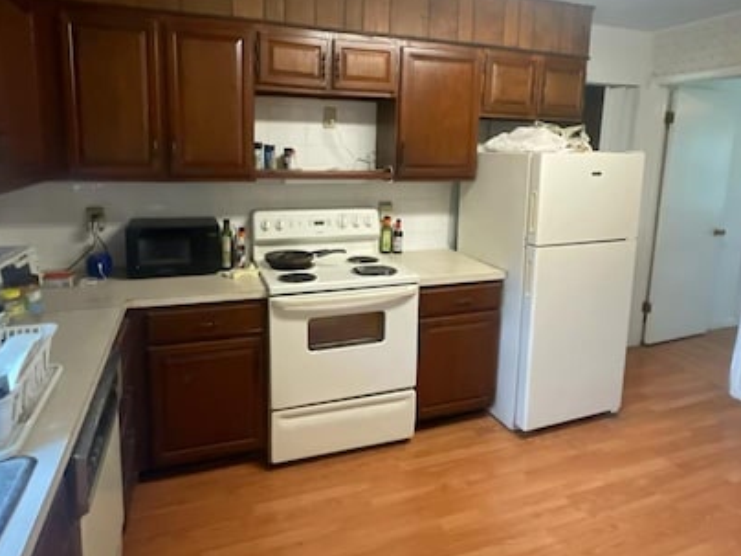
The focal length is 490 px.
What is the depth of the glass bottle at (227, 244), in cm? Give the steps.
Opposite edges: (227, 217), (228, 270)
Real span ≈ 27.6 cm
Span in pixels = √((228 − 227)² + (270 − 217)²) = 53 px
Distance from the camera = focal length × real span ÷ span in pixels = 490 × 27.6 ÷ 53 = 255.2 cm
